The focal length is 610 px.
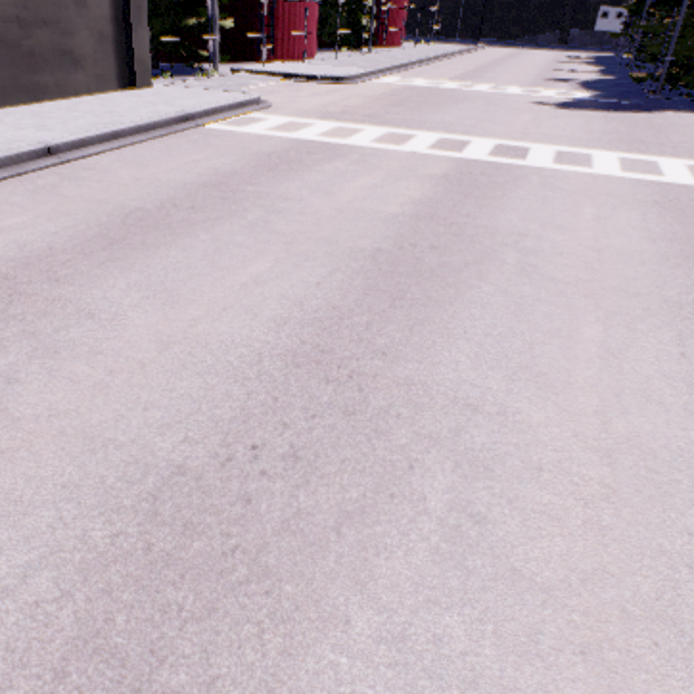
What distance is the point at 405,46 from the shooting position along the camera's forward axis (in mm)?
56380

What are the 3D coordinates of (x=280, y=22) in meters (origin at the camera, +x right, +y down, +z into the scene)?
(-3.67, -17.08, 32.99)

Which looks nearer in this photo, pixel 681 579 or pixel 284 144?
pixel 681 579

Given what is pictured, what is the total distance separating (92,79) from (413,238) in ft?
44.8

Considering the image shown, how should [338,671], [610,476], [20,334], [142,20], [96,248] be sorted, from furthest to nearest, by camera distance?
[142,20], [96,248], [20,334], [610,476], [338,671]

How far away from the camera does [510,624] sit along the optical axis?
127 inches

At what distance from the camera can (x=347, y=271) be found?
7523mm

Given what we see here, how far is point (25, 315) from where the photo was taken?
582 cm

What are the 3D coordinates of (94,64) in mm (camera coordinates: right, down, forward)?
(-7386, -8178, 17581)

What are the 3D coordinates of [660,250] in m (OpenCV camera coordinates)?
(4.35, -1.34, 9.14)

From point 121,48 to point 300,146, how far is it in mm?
8552

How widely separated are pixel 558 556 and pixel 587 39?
84575mm

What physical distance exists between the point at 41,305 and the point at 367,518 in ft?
13.8

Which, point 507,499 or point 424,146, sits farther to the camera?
point 424,146

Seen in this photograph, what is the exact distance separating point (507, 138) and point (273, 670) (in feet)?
53.0

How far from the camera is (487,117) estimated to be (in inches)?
789

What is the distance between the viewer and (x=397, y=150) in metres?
14.5

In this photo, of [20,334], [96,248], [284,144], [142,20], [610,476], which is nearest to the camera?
[610,476]

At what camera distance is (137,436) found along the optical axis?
4309 mm

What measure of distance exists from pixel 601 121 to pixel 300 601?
21.1 m

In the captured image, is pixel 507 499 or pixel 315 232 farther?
pixel 315 232

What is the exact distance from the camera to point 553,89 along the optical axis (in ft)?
97.1

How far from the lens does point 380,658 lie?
2.97 meters
